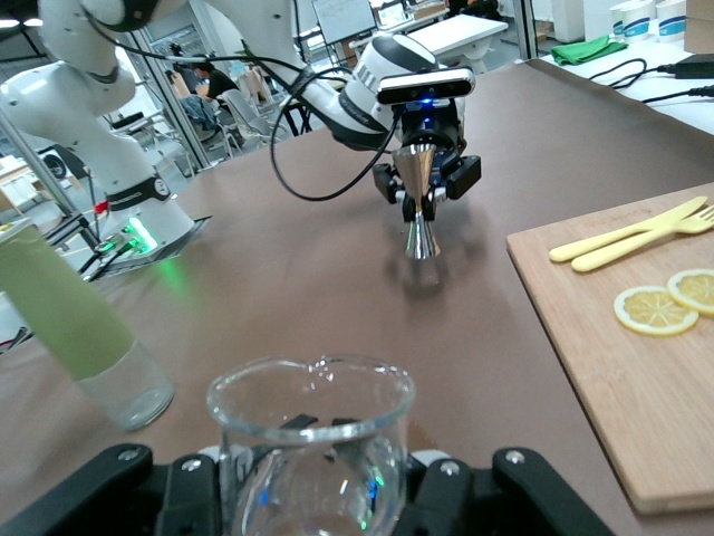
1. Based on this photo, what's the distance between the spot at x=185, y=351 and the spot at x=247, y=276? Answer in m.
0.169 m
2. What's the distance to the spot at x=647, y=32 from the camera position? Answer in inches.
43.2 in
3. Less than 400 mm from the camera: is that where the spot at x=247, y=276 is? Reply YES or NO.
NO
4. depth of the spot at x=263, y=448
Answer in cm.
10.4 cm
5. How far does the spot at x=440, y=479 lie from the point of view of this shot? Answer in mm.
107 mm
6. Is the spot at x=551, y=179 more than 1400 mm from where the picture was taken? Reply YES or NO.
NO
